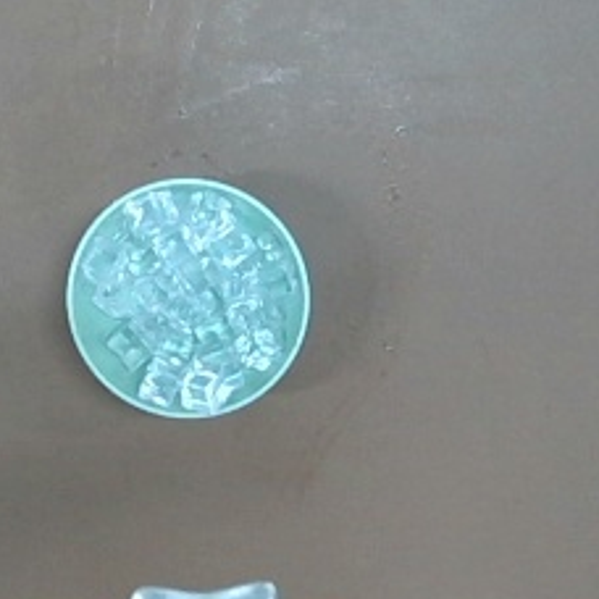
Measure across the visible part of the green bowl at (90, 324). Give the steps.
Physical span ≈ 13.4 cm
Edges: (66, 298), (308, 298)
Apparent span = 308 − 66 = 242 px
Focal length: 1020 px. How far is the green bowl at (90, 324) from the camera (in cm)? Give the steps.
Distance from the camera = focal length × physical span ÷ apparent span = 1020 × 13.4 ÷ 242 = 56.5 cm
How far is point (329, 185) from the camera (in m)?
0.605
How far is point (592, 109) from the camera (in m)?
0.598
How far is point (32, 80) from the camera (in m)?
0.596
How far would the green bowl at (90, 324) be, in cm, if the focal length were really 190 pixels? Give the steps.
Distance from the camera = focal length × physical span ÷ apparent span = 190 × 13.4 ÷ 242 = 10.5 cm
